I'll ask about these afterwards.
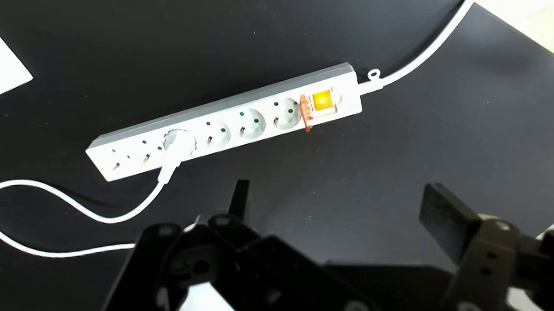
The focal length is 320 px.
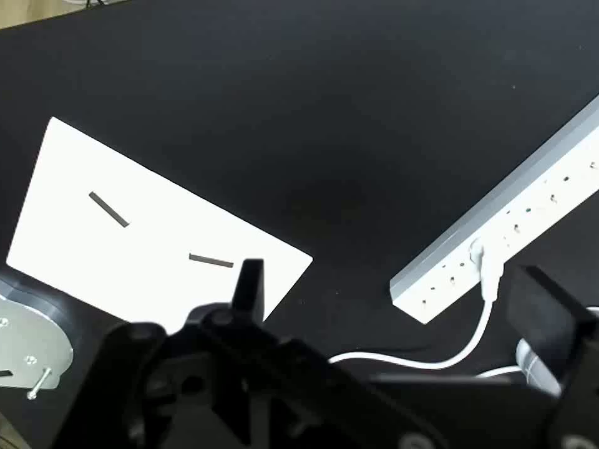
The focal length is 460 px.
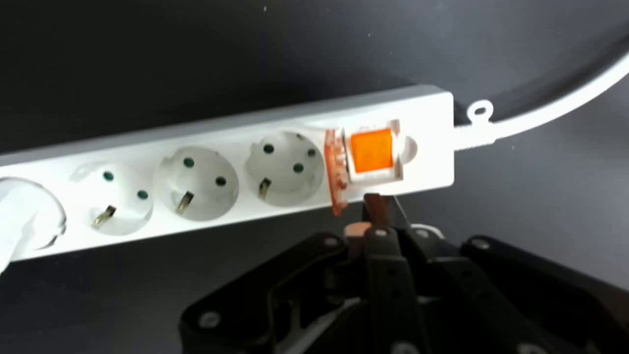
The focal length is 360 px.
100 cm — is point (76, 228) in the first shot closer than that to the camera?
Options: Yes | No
Yes
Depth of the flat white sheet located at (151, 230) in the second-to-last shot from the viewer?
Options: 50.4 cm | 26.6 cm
50.4 cm
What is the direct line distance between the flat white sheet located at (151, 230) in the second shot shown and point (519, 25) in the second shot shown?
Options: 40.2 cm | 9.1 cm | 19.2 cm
40.2 cm
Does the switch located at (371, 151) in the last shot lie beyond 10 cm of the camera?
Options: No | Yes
Yes
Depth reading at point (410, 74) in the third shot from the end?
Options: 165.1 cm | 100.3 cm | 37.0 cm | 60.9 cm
37.0 cm
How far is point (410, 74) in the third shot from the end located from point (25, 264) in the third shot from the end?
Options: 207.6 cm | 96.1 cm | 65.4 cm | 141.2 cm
65.4 cm
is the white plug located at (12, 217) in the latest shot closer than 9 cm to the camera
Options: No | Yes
No
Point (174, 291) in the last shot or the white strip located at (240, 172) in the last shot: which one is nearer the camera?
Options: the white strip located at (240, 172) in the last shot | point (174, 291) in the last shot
the white strip located at (240, 172) in the last shot
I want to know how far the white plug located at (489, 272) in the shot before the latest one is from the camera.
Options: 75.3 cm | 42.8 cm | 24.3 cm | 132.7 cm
42.8 cm
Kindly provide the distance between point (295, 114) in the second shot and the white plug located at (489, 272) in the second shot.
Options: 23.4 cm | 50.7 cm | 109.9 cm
23.4 cm
